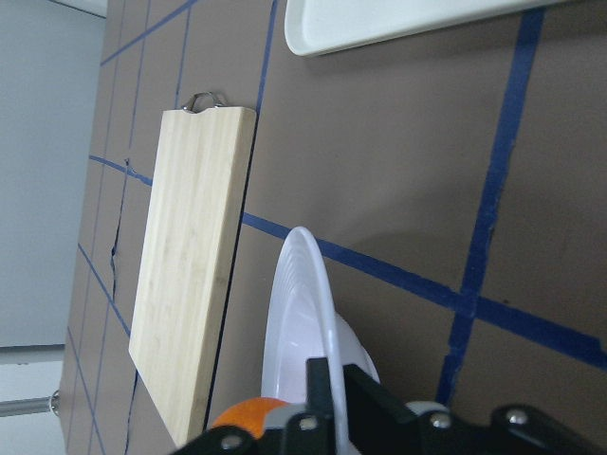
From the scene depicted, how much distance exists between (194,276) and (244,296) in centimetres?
7.7

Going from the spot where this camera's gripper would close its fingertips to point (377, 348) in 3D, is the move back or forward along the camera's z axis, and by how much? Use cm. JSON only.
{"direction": "forward", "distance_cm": 7.6}

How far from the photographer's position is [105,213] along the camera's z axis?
886 mm

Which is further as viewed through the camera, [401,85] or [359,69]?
[359,69]

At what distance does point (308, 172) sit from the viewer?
1.013 ft

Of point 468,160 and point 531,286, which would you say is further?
point 468,160

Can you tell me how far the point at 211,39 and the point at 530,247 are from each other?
427 mm

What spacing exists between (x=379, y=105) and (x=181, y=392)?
1.091 ft

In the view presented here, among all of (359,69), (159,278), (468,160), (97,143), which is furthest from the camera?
(97,143)

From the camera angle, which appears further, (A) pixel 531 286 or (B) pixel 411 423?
(A) pixel 531 286

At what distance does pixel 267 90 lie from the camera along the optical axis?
369 millimetres

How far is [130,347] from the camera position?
1.946 ft

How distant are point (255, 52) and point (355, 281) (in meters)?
0.244

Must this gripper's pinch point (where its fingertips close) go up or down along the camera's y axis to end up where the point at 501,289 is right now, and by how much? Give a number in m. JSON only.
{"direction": "up", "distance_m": 0.032}

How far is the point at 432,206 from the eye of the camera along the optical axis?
0.713 feet

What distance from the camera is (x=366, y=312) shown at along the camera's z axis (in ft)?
0.811

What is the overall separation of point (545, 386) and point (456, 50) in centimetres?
15.4

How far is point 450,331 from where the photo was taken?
0.201 meters

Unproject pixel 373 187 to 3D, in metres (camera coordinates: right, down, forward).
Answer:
(0.039, -0.023, 0.253)

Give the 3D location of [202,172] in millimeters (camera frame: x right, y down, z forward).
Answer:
(-101, -54, 435)

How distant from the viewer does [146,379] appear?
522 mm

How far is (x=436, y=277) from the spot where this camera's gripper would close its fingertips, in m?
0.079

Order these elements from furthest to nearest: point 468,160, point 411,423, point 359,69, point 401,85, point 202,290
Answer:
point 202,290
point 359,69
point 401,85
point 468,160
point 411,423

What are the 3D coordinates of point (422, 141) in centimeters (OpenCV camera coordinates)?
(6.0, -4.4, 22.6)

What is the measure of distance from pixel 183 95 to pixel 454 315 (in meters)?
0.464

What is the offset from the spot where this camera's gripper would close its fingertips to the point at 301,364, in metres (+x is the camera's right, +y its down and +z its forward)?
(-0.014, 0.020, 0.088)

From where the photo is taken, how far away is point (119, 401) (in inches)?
26.38
